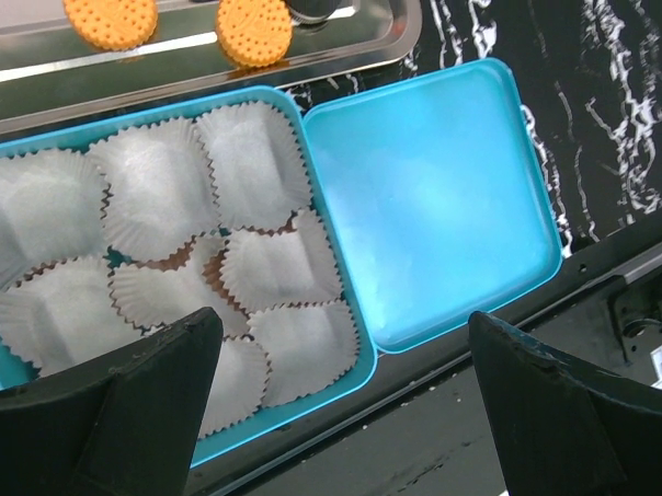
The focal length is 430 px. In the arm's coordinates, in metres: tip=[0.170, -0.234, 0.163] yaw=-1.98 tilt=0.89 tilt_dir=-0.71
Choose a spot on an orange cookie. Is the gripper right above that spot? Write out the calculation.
Orange cookie: pixel (113, 24)
Spot straight below the gripper: (279, 291)
Error right in the image ≈ -0.095 m
Error up in the image ≈ 0.154 m
Image right, in the arm's axes = (cos(yaw), sin(yaw)) = (cos(-1.98), sin(-1.98)) = (-0.398, -0.917)
Image up, in the arm's axes = (-sin(yaw), cos(yaw)) = (0.917, -0.398)
Move = error right × image right + error up × image up = -0.095 × (-0.398, -0.917) + 0.154 × (0.917, -0.398) = (0.179, 0.026) m
New position = tip + move = (0.170, -0.234) + (0.179, 0.026) = (0.349, -0.208) m
Distance to move = √(0.179² + 0.026²) = 0.181 m
Lined up (within 0.02 m)? 0.181 ≥ 0.02, so no
